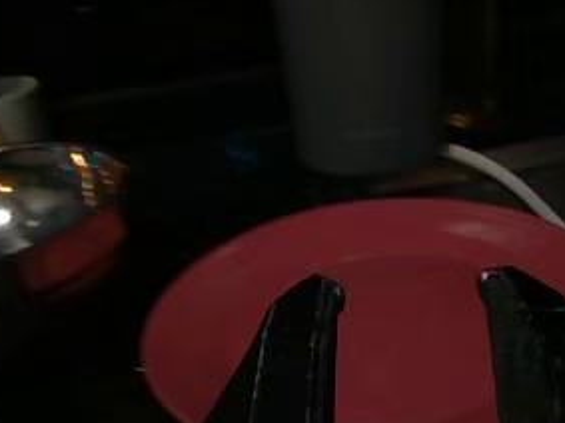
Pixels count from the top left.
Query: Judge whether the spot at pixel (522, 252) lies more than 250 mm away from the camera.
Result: yes
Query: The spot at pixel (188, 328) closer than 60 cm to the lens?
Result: yes
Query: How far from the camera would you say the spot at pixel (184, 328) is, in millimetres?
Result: 397 mm
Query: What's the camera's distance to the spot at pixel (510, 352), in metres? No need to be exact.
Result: 0.09 m
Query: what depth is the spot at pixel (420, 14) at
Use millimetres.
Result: 530 mm
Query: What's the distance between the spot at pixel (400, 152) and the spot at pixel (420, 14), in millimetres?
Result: 97 mm
